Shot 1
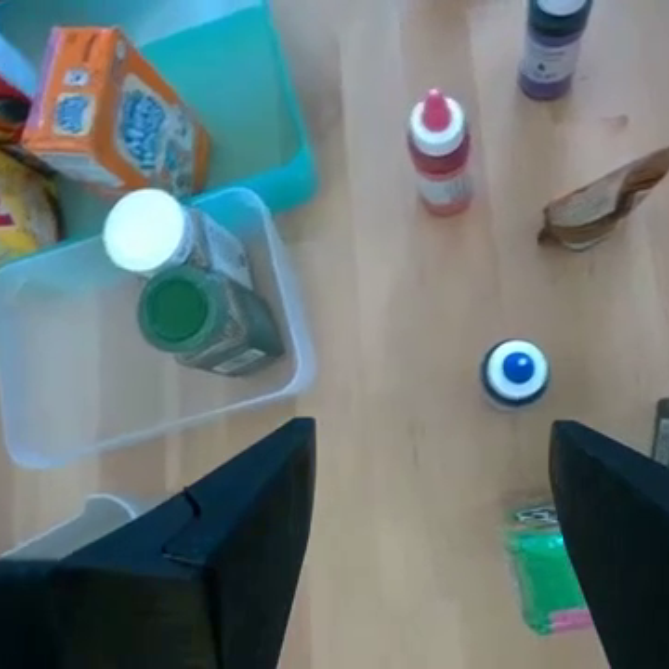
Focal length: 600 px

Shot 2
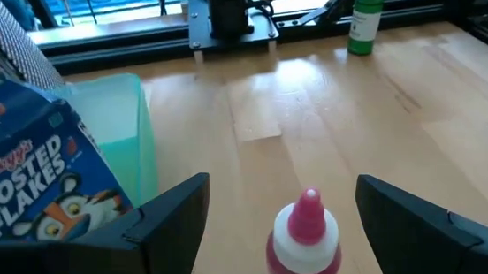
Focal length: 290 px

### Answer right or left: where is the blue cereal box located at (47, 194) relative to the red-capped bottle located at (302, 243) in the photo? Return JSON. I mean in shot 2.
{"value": "left"}

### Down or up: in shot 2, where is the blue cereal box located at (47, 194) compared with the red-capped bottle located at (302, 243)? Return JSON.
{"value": "up"}

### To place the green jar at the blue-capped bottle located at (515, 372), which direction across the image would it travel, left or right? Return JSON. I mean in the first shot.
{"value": "right"}

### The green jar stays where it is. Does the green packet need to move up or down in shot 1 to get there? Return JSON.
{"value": "up"}

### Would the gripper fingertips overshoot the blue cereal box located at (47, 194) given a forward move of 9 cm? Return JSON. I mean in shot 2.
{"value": true}

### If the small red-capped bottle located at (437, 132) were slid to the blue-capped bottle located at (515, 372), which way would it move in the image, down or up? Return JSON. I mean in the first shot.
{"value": "down"}

